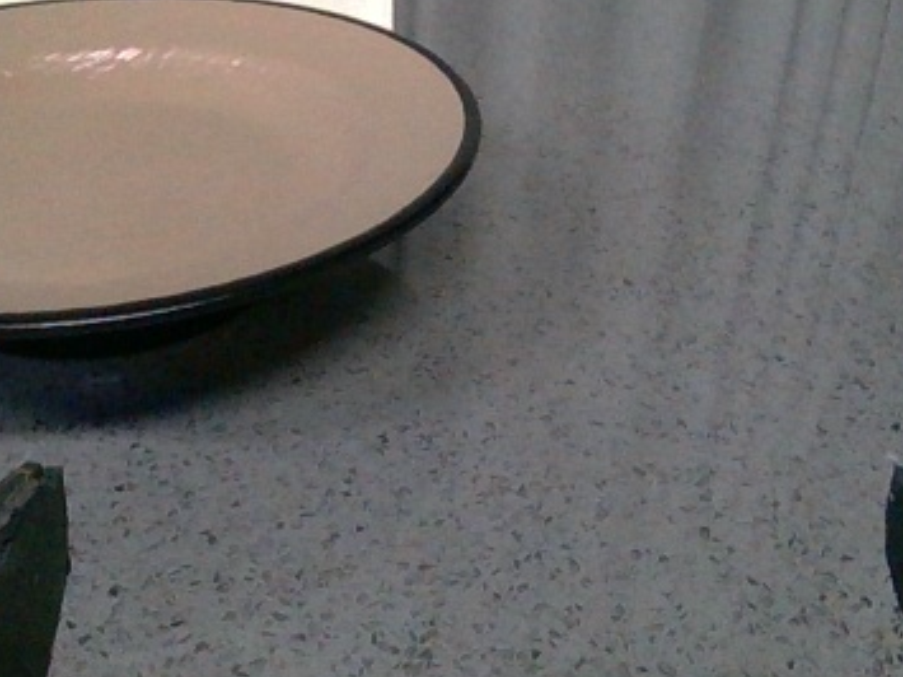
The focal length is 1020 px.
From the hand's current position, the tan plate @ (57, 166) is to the left.
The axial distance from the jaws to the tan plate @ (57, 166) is 8.5 inches.
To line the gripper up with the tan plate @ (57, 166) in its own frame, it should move 4.3 inches to the left and 2.4 inches down.
